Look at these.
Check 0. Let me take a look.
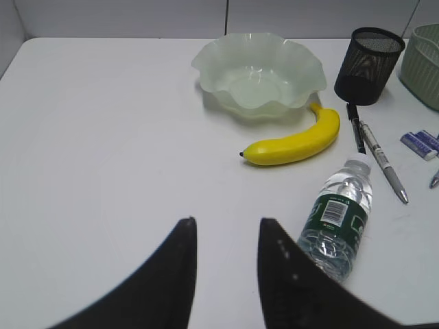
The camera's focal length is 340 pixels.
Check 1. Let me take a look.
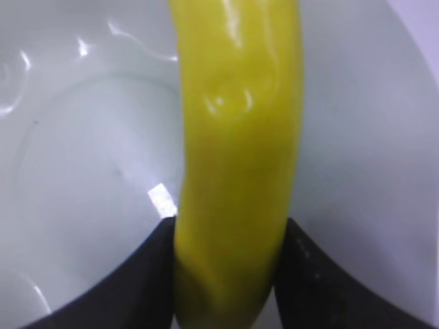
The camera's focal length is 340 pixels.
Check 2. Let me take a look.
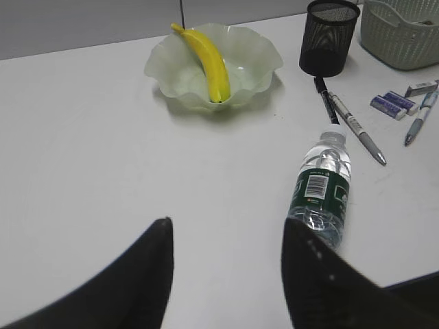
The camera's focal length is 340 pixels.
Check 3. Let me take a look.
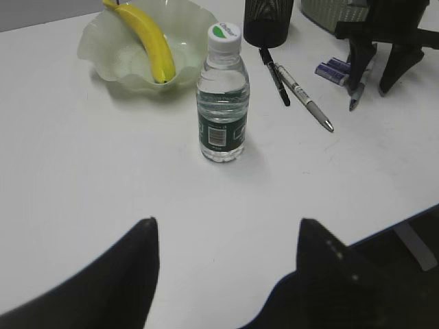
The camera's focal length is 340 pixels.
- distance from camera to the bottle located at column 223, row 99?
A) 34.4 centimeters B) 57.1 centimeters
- A
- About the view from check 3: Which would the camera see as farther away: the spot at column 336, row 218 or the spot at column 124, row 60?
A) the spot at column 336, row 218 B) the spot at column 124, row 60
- B
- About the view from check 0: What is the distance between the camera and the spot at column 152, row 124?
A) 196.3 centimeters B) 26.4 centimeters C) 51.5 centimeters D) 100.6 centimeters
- C
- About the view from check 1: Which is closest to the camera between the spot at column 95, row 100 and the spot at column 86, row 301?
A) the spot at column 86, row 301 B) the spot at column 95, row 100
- A
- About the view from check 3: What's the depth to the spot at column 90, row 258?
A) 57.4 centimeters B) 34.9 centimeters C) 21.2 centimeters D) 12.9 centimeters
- B
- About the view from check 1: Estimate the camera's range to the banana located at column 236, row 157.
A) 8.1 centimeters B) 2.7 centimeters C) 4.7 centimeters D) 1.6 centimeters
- A
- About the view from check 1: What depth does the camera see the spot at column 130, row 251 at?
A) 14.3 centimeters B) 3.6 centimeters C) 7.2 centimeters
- A
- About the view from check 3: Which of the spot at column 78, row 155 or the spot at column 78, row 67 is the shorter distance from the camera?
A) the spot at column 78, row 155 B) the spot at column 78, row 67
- A
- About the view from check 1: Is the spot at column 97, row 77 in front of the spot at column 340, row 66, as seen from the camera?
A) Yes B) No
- B
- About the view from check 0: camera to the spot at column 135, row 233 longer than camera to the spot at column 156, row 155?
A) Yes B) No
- B
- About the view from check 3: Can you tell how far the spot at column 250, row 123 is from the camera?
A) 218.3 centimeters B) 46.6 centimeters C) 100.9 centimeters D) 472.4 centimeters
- B
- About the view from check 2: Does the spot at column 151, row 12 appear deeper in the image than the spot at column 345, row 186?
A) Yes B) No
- A
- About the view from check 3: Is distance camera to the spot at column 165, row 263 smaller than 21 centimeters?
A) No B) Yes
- A
